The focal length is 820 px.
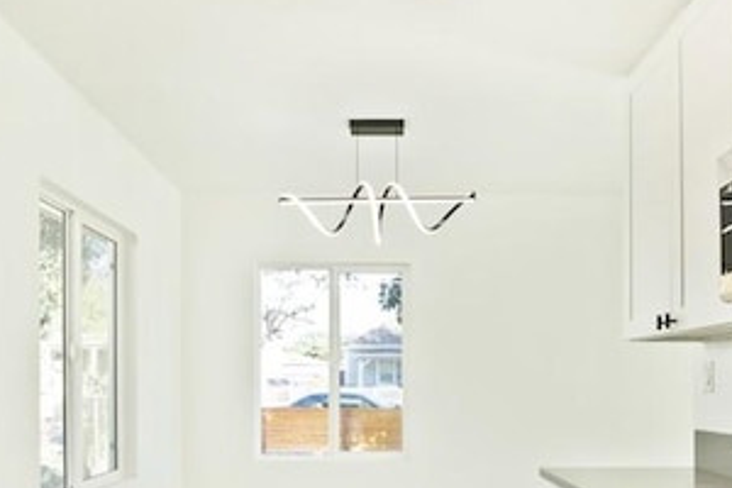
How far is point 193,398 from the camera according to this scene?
5.35 metres

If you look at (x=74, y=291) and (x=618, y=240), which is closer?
(x=74, y=291)

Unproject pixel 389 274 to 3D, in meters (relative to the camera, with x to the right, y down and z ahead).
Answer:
(0.17, 0.22, 5.52)

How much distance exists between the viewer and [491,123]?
3.97 metres

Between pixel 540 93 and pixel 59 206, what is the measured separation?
213 centimetres

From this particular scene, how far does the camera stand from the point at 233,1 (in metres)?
2.68

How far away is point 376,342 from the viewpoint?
546cm

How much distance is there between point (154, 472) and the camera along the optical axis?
466 centimetres

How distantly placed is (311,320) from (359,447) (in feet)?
2.99

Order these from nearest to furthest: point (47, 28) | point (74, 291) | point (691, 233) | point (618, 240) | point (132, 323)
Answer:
point (691, 233) < point (47, 28) < point (74, 291) < point (132, 323) < point (618, 240)

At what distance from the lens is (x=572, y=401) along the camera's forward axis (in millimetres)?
5305

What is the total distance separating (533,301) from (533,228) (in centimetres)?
49

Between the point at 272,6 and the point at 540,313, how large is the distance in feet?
10.8

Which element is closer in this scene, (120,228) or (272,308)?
(120,228)

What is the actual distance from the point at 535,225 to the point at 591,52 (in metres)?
2.51

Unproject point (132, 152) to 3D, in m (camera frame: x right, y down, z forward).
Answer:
(-1.21, -0.46, 4.45)

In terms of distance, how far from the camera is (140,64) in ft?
10.7

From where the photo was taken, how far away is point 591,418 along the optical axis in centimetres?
528

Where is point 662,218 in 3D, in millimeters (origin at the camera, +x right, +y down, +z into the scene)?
(1004, -82, 2728)

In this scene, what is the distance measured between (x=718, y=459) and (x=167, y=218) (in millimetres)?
3521

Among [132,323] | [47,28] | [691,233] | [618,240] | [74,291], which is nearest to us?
[691,233]

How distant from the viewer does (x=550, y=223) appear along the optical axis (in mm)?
5467

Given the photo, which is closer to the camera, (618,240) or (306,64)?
(306,64)
